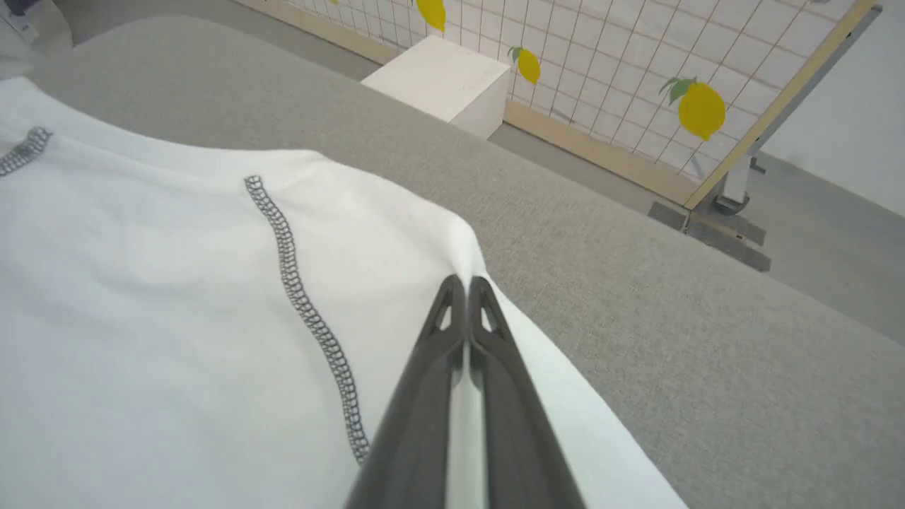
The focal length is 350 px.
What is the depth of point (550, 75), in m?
0.718
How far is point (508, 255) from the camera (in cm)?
24.1
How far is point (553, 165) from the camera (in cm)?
81.2
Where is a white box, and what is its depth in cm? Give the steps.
Location: (439, 75)
Edge pixels: (397, 57), (504, 106)
Size in pixels = √((504 - 397)² + (106 - 57)²) = 118 px
Real size ≈ 26.4 cm
Distance from the camera = focal length · real size / size in pixels = 350 · 26.4 / 118 = 78.3 cm
